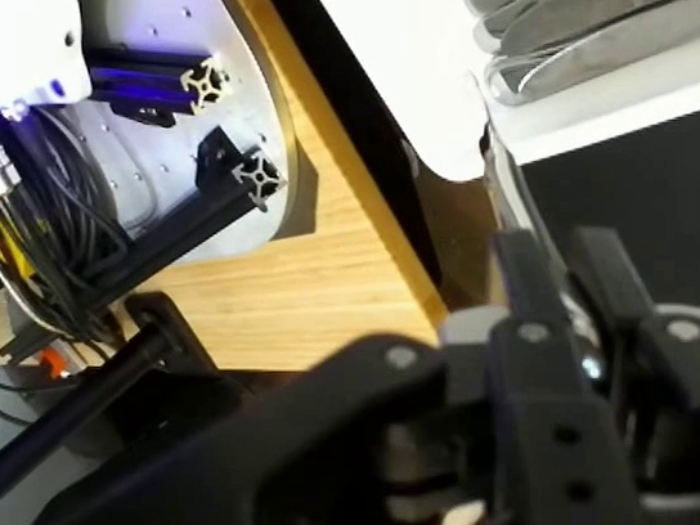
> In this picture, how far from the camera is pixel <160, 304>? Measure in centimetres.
76.8 centimetres
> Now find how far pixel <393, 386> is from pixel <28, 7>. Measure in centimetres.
45.6 centimetres
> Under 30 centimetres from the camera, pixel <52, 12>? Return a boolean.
False
